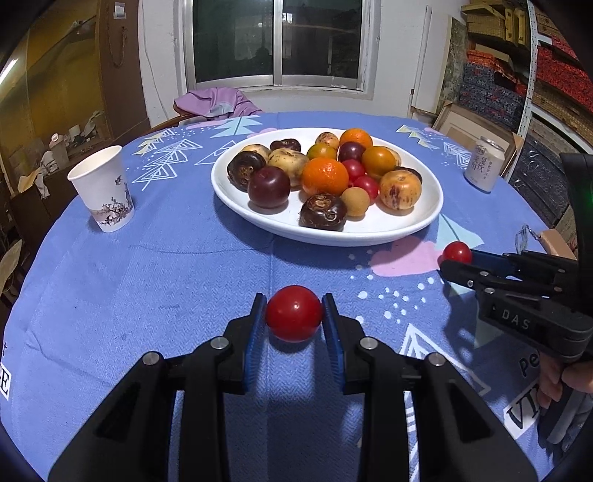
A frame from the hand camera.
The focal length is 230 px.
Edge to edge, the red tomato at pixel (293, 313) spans 3 cm.
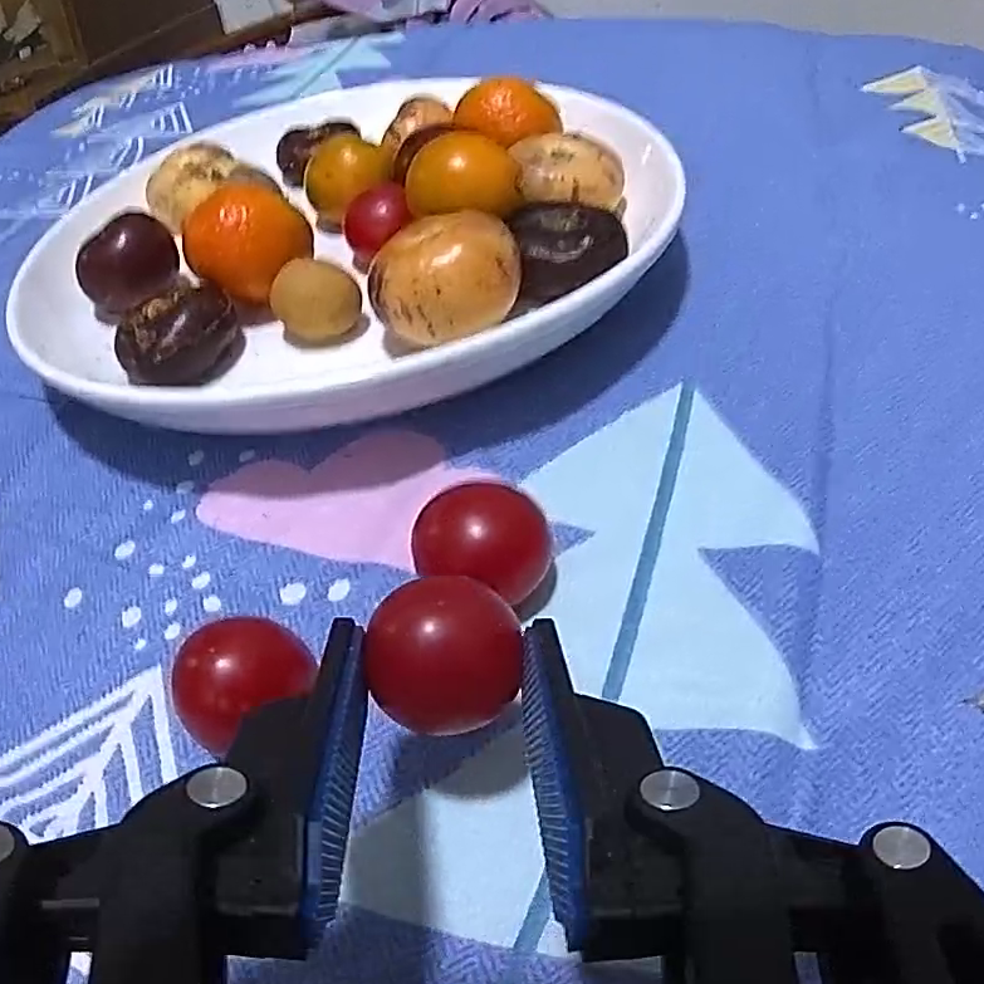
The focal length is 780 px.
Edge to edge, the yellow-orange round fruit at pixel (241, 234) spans 4 cm.
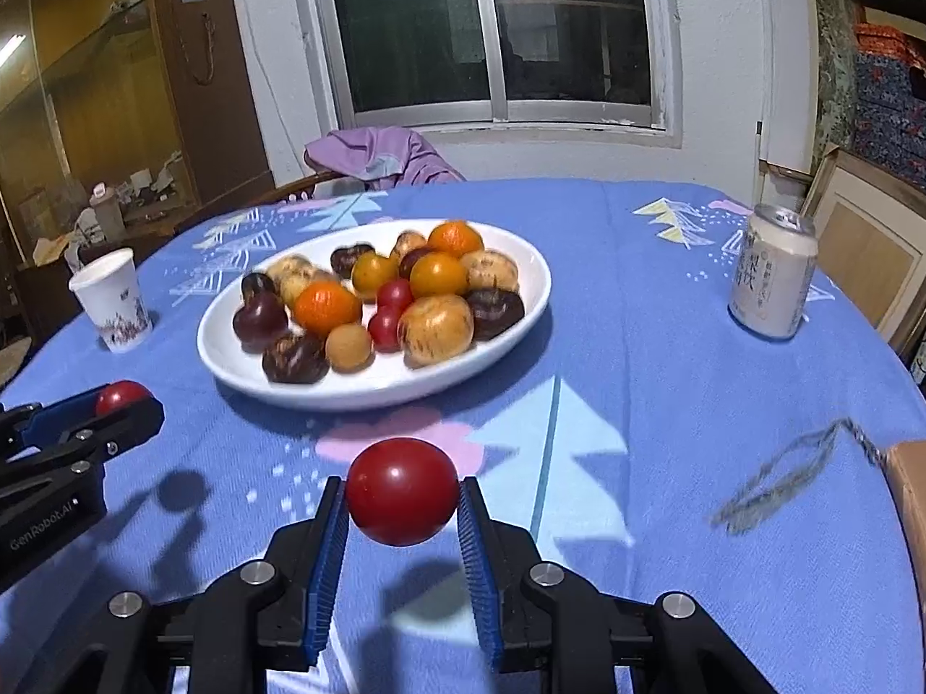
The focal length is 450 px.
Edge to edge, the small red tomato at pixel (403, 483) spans 3 cm.
